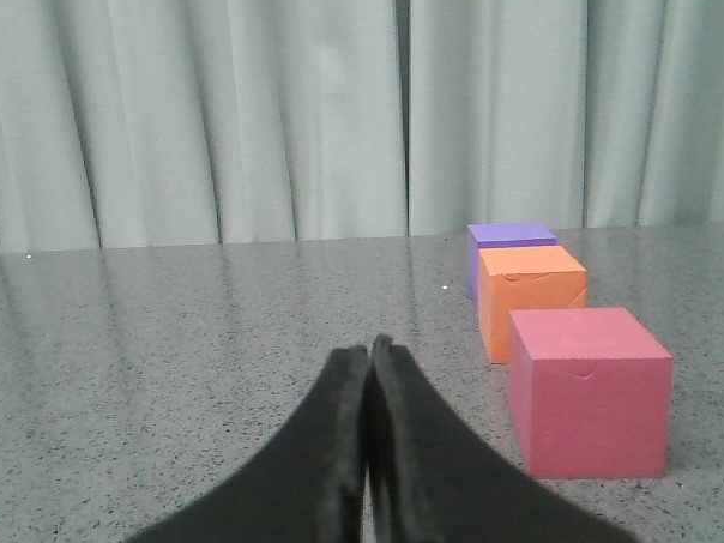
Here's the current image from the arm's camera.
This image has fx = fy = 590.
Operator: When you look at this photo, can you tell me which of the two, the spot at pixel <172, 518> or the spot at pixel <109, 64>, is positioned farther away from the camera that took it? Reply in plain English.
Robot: The spot at pixel <109, 64> lies farther out.
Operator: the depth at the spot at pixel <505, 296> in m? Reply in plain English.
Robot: Close to 0.375 metres.
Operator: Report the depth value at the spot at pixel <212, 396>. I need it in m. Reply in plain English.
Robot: The camera is 0.377 metres from the spot at pixel <212, 396>.
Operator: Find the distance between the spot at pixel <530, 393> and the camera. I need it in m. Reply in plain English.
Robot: Maybe 0.267 metres.
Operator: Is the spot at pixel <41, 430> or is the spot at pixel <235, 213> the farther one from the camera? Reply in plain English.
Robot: The spot at pixel <235, 213>, by depth.
